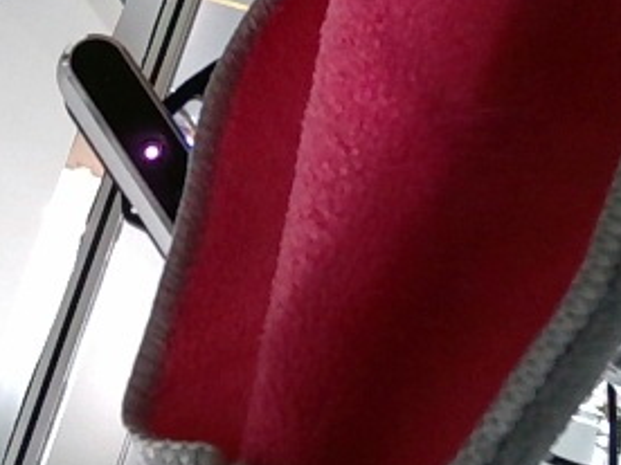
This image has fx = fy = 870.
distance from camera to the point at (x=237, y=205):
0.190 m
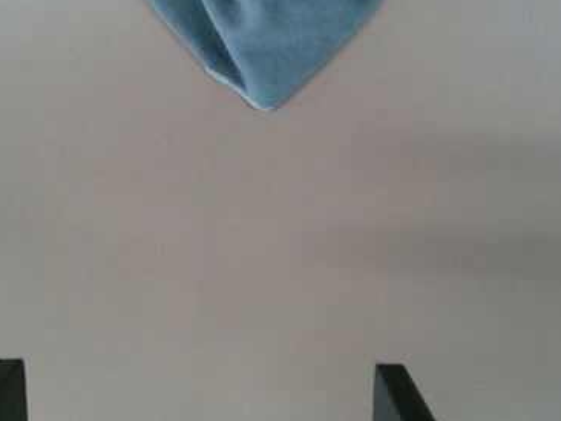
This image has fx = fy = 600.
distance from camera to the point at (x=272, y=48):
0.502 m
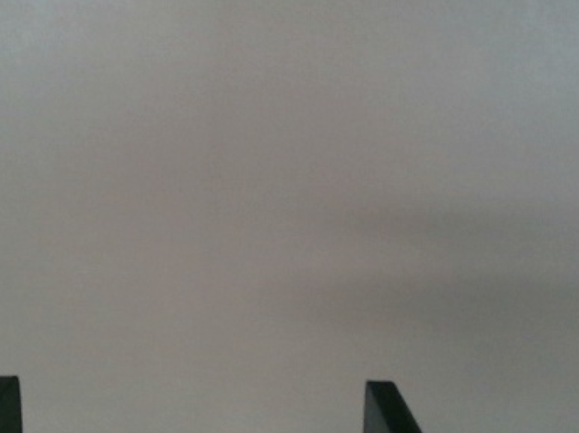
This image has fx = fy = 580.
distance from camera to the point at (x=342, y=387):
0.635 m
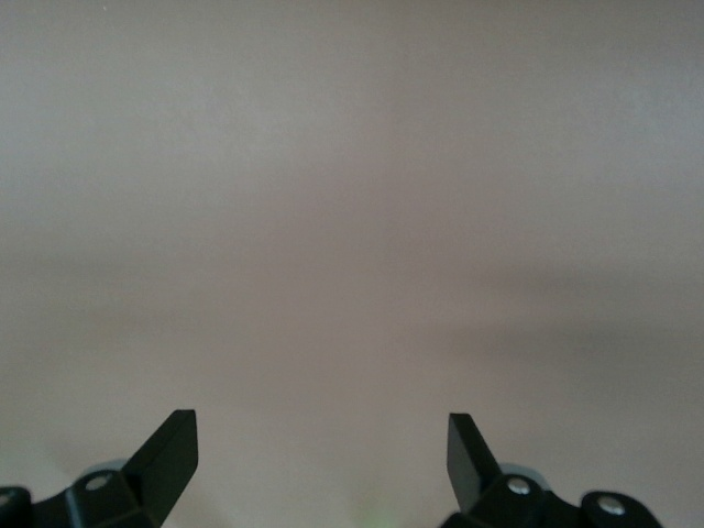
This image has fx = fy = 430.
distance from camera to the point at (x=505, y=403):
0.603 m
